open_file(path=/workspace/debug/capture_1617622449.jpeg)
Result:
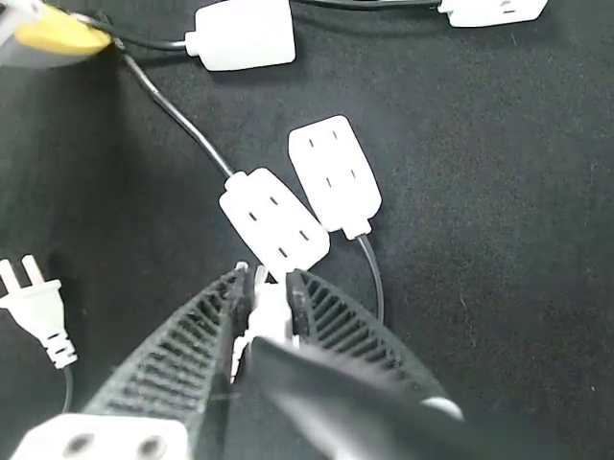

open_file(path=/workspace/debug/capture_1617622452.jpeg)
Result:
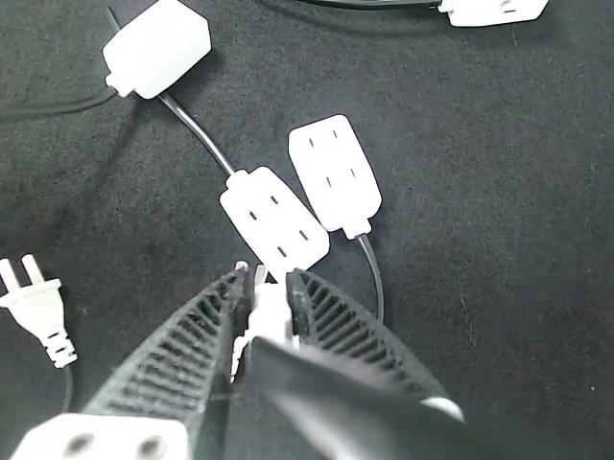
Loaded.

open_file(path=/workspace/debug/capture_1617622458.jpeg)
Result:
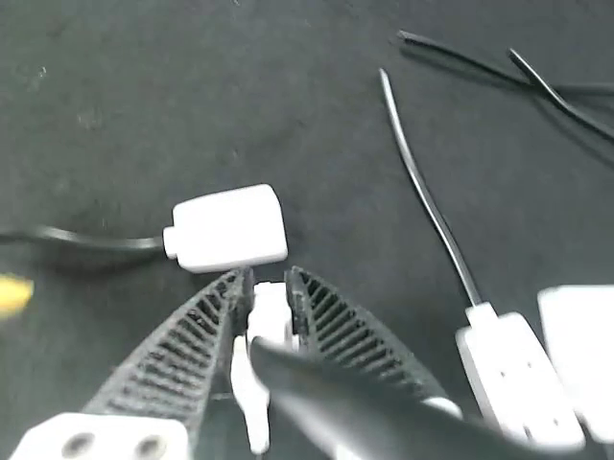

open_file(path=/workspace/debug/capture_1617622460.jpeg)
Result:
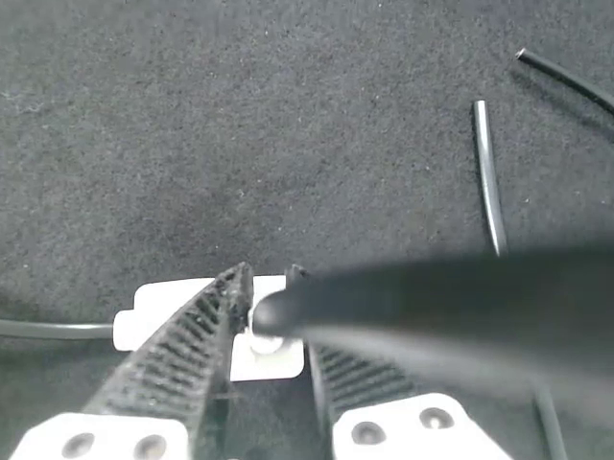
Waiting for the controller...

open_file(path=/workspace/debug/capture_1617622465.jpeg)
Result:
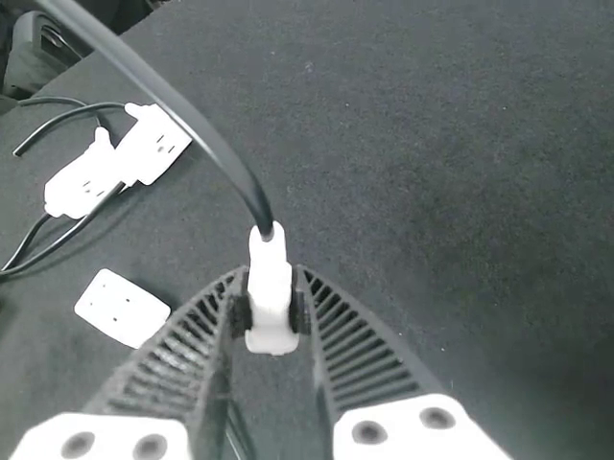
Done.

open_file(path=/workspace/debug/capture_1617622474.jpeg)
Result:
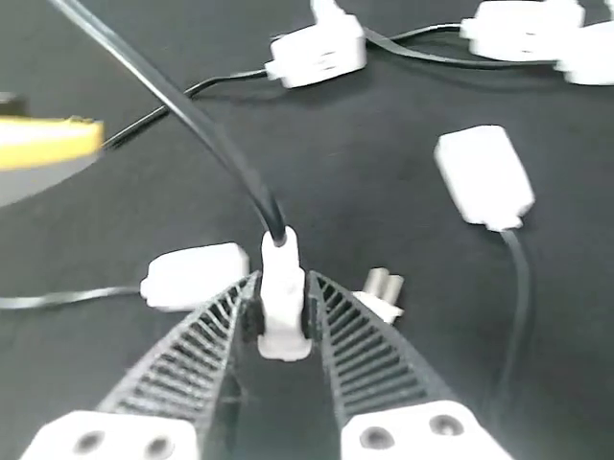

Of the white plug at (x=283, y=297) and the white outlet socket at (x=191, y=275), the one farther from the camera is the white outlet socket.
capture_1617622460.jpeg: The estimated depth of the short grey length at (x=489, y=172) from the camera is 148 millimetres.
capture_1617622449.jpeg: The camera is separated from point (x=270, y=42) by 214 millimetres.
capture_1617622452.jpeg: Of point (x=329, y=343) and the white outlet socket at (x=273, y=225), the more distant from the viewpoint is the white outlet socket at (x=273, y=225).
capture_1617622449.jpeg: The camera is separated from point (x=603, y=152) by 213 millimetres.
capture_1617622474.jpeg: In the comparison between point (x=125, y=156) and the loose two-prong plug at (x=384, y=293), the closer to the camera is the loose two-prong plug at (x=384, y=293).
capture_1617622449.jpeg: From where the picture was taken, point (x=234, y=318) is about 115 millimetres away.
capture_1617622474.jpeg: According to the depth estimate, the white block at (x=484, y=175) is 228 millimetres from the camera.
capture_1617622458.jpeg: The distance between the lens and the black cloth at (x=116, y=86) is 243 millimetres.
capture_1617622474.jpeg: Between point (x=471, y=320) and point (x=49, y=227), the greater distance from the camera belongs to point (x=49, y=227).
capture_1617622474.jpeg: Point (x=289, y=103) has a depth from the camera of 283 millimetres.
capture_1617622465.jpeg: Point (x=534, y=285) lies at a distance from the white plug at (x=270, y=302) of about 129 millimetres.
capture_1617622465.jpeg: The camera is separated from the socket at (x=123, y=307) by 243 millimetres.
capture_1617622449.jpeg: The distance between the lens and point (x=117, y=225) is 211 millimetres.
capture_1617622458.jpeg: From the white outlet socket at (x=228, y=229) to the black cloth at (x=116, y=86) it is 113 millimetres.
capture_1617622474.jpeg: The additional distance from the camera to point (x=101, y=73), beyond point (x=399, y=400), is 233 millimetres.
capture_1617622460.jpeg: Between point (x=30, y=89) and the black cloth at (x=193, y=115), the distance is 56 millimetres.
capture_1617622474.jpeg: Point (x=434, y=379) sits 87 millimetres from the camera.
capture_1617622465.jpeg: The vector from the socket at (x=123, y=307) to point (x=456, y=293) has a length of 176 millimetres.
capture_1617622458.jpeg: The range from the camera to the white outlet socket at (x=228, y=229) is 199 millimetres.
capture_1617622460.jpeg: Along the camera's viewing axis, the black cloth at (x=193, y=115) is 149 millimetres out.
